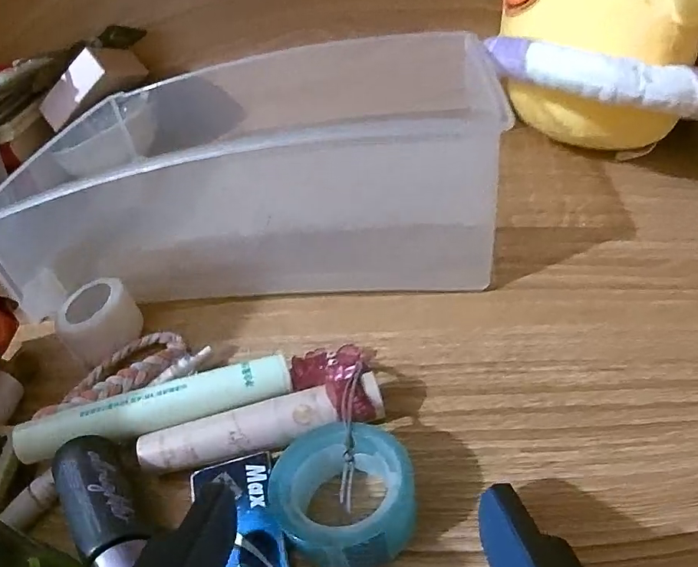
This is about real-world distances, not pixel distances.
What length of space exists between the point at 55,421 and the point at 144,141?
0.252m

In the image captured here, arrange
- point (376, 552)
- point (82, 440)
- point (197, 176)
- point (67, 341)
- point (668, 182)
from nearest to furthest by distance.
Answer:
point (376, 552), point (82, 440), point (197, 176), point (67, 341), point (668, 182)

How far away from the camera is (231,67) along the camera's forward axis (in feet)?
0.930

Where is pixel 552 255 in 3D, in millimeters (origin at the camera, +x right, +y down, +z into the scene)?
(90, -15, 199)

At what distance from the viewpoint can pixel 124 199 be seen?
17.6 centimetres

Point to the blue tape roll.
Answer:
(351, 495)

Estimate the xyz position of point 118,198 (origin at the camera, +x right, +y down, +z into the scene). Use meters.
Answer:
(-0.093, -0.038, 0.176)

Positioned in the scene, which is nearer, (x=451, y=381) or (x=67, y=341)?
(x=451, y=381)

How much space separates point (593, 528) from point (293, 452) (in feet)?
0.293

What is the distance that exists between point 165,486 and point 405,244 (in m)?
0.122

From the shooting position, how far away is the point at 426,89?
28.2 cm

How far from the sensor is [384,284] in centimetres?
19.3

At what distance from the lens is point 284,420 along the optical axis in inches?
5.48

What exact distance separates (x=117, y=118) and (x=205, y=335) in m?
0.219

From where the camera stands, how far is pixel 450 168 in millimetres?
151

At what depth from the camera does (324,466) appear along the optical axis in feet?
0.404

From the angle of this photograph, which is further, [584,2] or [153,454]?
[584,2]

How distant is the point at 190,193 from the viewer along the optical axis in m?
0.172
